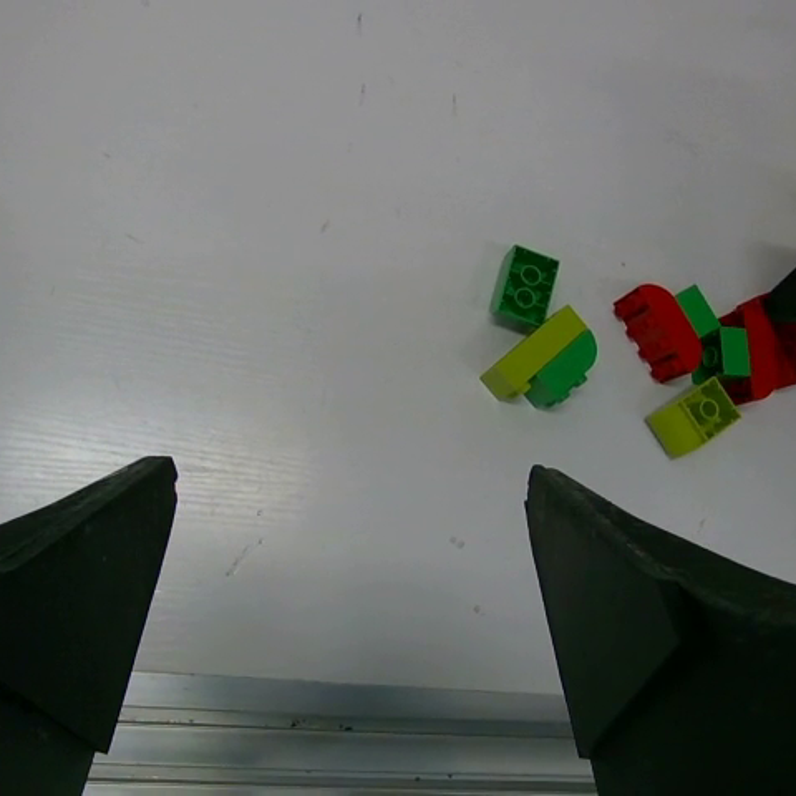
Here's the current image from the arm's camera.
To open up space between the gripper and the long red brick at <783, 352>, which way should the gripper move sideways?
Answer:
Left.
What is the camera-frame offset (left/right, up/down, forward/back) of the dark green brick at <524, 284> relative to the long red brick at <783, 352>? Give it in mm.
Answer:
175 millimetres left, 41 millimetres up, 16 millimetres back.
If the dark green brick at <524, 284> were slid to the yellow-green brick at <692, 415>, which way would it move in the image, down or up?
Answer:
Down.
